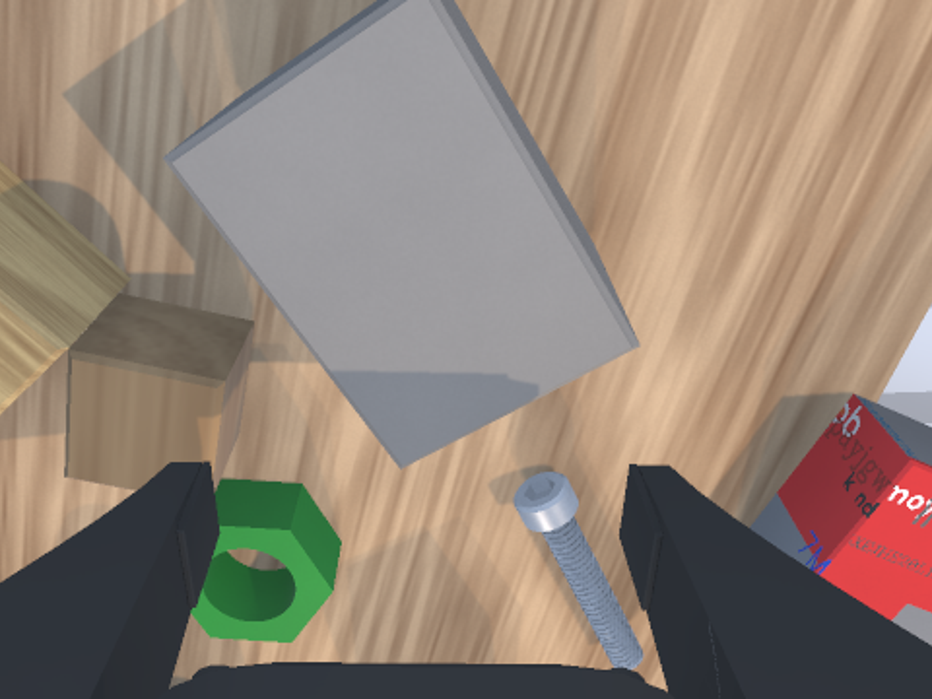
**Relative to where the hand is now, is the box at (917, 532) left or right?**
right

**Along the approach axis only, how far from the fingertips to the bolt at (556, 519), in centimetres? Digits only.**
6.5

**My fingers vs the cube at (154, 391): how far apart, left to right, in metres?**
0.057 to the left

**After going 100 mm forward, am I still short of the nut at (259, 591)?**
no

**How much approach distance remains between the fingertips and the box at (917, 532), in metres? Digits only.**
0.047

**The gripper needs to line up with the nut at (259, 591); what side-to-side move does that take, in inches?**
1.8 to the left

